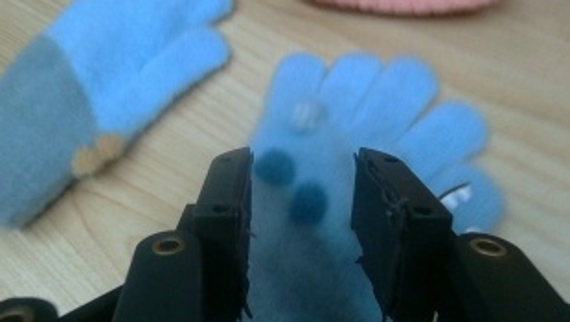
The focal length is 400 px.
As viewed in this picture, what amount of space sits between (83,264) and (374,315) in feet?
0.30

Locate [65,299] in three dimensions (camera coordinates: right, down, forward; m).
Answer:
(-0.069, 0.043, 0.120)

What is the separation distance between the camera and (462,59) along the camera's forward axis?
15.6cm

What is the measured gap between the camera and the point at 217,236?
73 mm

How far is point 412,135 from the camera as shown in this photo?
134mm

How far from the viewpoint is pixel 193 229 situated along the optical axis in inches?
2.86

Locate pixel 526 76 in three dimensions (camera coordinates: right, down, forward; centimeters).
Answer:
(8.8, -3.1, 15.0)

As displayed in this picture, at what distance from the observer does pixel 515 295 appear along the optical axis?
0.190ft

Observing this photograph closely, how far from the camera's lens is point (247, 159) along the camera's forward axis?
0.10 m

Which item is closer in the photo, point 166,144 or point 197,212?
point 197,212

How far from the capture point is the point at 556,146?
0.446 ft

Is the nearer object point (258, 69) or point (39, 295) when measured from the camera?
point (39, 295)

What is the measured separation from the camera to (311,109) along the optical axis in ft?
0.47

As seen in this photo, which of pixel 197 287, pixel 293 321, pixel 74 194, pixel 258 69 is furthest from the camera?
pixel 258 69

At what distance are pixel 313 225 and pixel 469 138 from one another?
0.06m

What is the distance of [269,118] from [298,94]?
0.047ft

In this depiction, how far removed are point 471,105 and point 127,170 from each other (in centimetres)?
12.5

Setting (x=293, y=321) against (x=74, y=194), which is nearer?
(x=293, y=321)

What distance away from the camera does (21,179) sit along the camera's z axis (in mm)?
129

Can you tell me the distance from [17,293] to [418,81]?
15.3 cm

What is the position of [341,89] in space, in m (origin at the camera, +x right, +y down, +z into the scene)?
(0.020, -0.026, 0.148)

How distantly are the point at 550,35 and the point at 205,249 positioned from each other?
0.16m

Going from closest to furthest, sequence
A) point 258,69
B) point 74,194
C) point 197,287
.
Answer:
point 197,287 → point 74,194 → point 258,69
